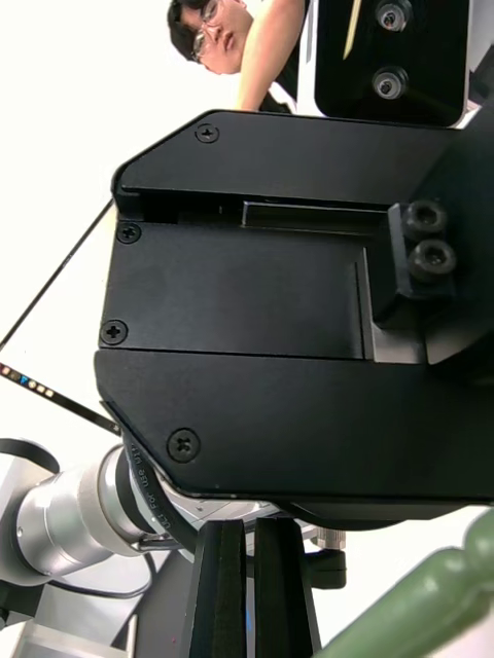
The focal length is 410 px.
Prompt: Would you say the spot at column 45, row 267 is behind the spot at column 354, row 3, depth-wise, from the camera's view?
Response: Yes

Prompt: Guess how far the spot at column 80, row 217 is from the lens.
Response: About 7.1 ft

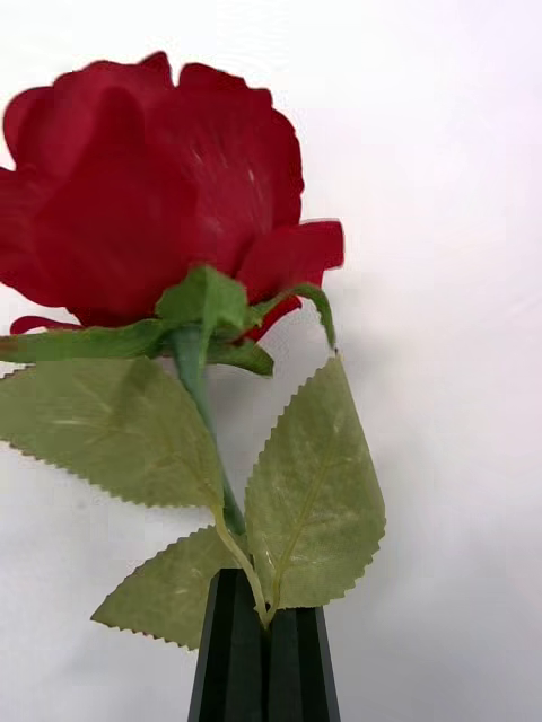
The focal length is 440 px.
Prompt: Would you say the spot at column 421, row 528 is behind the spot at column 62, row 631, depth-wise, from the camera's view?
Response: Yes

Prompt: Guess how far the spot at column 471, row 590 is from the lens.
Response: About 0.5 ft

